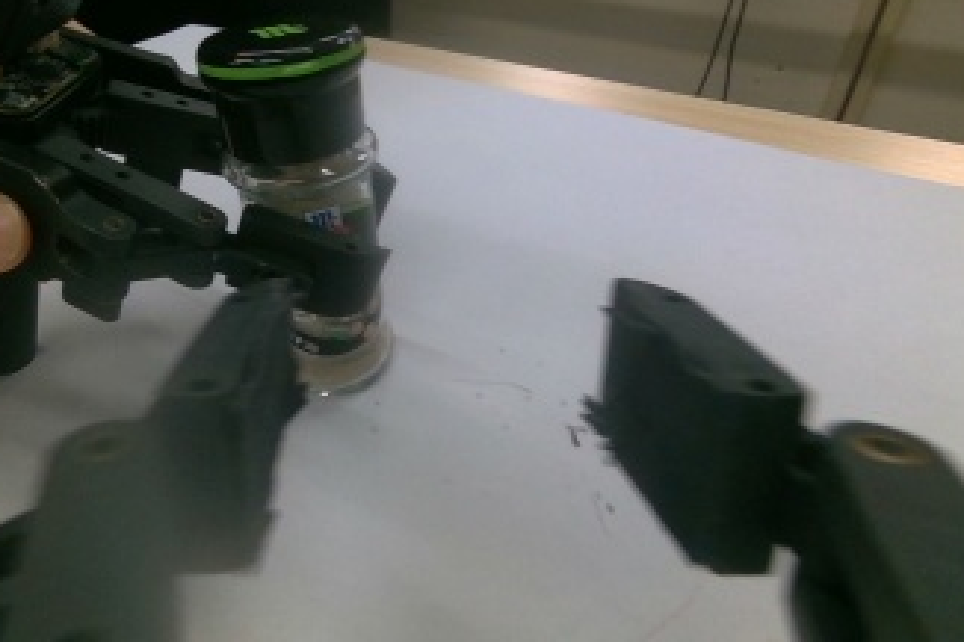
Q1. Before the grasp: does the green-rimmed flip lid fit within a 0.91 in grip aperture? Return a boolean.
A1. false

